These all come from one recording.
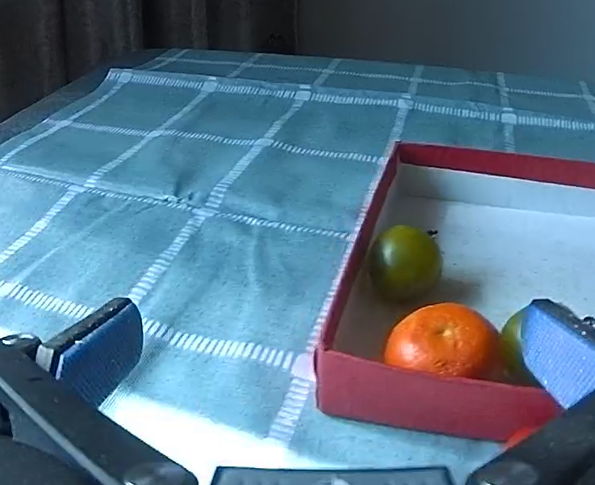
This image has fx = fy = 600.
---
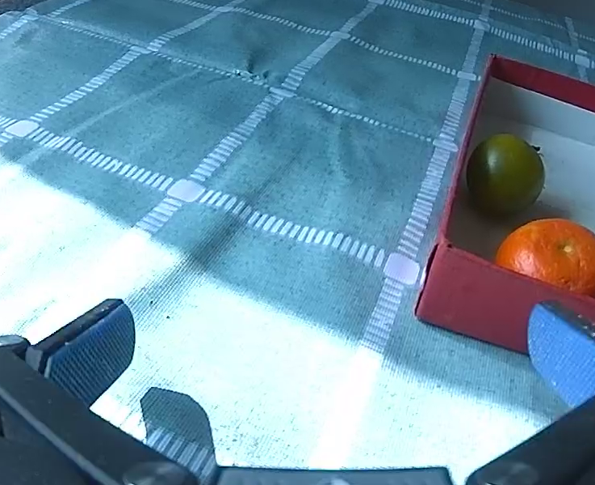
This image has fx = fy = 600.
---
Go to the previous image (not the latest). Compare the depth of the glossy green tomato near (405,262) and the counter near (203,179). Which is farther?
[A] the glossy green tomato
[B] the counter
B

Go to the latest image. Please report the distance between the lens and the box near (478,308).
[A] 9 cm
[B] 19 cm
B

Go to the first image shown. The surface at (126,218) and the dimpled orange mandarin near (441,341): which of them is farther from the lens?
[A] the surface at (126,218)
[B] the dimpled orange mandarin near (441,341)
A

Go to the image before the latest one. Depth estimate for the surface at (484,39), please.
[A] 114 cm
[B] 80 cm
A

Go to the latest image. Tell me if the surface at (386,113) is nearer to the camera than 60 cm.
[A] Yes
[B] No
A

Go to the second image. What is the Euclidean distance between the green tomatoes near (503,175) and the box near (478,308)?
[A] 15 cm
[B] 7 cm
B

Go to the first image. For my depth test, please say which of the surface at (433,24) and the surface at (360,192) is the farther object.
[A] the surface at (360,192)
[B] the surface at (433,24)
B

